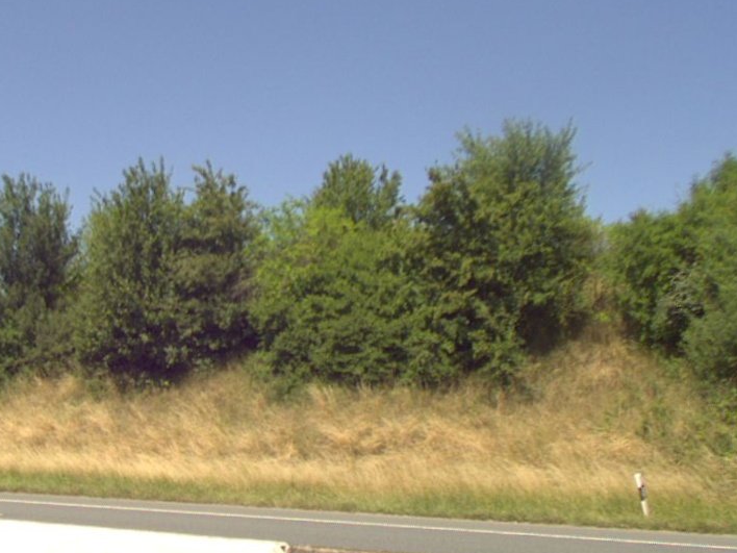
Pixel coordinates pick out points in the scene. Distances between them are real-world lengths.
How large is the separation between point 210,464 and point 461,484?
8.88m

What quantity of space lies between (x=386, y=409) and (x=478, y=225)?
577 centimetres

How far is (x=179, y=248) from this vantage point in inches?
1404

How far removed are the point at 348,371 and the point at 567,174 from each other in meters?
8.28

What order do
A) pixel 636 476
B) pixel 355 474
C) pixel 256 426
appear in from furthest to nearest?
pixel 256 426
pixel 355 474
pixel 636 476

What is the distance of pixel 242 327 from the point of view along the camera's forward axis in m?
34.9

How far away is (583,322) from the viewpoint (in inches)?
1254

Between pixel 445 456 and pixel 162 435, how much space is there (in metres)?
9.02

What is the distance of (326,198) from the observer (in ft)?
123

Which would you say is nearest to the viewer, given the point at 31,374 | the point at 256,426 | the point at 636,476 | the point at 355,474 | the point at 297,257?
the point at 636,476

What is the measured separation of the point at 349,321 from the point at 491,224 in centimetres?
478

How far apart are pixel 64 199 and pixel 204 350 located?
10.0 metres

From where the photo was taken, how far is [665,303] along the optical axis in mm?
28785

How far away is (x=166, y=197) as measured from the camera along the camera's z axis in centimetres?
3628

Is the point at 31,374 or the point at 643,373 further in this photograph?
the point at 31,374

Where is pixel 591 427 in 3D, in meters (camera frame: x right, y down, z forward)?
(5.24, 3.61, 27.05)

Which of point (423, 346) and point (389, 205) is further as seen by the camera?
point (389, 205)

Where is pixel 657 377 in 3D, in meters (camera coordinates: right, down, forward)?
(6.93, 2.52, 28.27)

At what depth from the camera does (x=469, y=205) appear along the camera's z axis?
31.4 m

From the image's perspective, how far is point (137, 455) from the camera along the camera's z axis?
30.5m

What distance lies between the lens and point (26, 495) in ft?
87.0

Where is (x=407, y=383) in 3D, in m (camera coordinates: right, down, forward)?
(1.05, 2.96, 30.59)

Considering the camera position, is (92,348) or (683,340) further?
(92,348)
